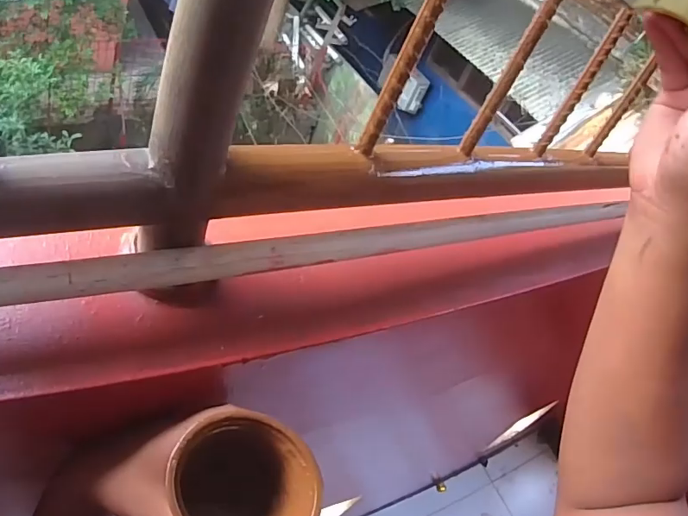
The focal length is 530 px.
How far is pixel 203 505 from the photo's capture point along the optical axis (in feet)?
1.02

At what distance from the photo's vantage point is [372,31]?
6.99 meters

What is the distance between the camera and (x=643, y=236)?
0.816ft

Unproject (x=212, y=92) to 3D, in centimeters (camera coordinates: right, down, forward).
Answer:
(-6.4, -8.0, 24.3)

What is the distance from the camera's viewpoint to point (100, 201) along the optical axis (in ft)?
0.85

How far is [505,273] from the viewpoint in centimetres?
45.1

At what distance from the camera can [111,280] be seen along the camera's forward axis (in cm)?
28.1

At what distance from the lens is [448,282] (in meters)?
0.42

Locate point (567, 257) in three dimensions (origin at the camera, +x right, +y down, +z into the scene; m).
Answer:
(0.215, 0.001, 0.482)

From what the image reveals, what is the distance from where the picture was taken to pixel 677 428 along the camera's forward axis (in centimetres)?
27.1

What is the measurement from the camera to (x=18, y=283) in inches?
9.83

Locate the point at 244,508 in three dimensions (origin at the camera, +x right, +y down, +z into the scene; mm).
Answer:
(-65, 165, 317)
